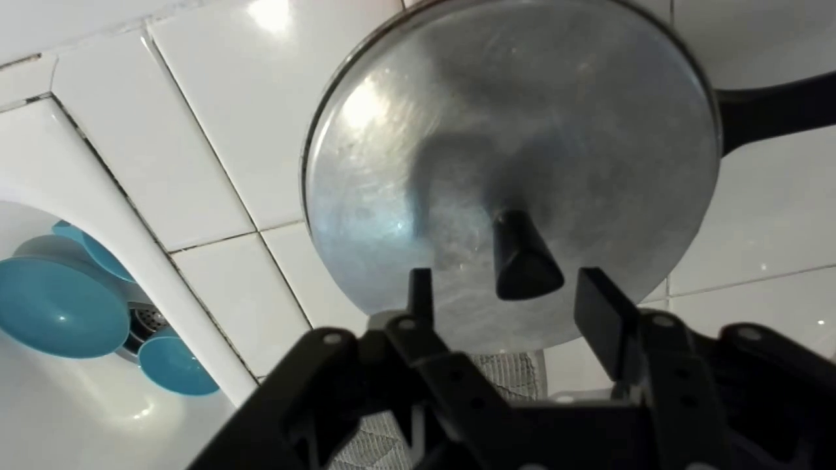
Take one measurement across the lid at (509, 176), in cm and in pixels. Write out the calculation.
True size ≈ 14.9 cm
Edges: (304, 176), (717, 176)
Apparent size = 717 - 304 = 413 px
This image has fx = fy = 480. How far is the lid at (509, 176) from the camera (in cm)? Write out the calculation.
Distance from the camera = focal length · true size / apparent size = 480 · 14.9 / 413 = 17.3 cm
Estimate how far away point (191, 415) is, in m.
0.64
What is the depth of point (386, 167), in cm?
16.8
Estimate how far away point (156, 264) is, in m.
0.28
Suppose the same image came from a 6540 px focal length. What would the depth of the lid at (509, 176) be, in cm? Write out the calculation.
Distance from the camera = focal length · true size / apparent size = 6540 · 14.9 / 413 = 235.9 cm
